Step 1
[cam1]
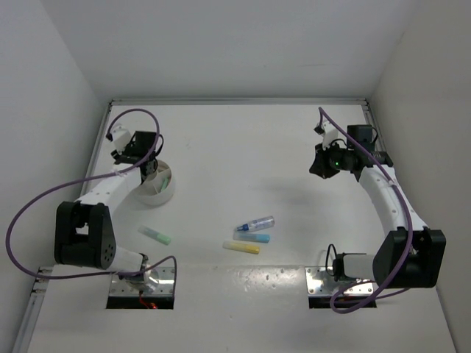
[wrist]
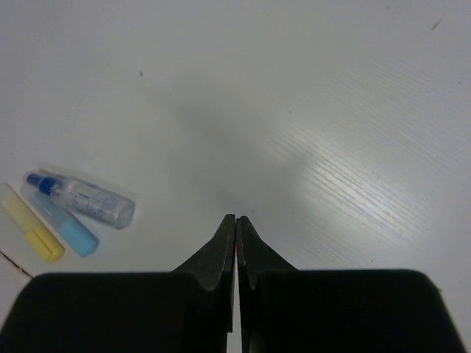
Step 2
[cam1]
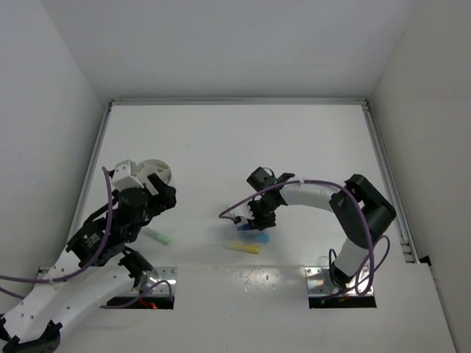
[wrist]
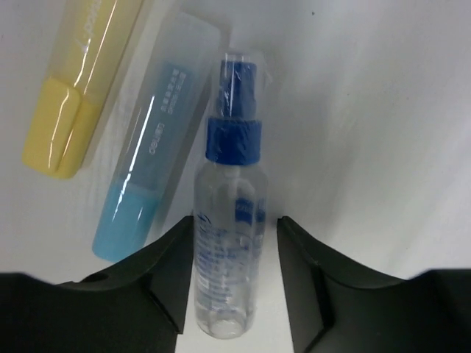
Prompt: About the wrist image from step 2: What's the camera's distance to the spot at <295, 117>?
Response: Approximately 5.1 inches

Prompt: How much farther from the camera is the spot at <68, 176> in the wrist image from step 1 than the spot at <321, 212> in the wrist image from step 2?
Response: 7.7 inches

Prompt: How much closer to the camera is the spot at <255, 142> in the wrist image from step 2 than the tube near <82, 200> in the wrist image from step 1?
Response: 7.8 inches

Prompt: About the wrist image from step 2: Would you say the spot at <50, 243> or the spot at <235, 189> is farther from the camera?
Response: The spot at <50, 243>

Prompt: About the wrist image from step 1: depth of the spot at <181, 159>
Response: Approximately 12.4 inches

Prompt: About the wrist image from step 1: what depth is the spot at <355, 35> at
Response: Approximately 10.9 inches

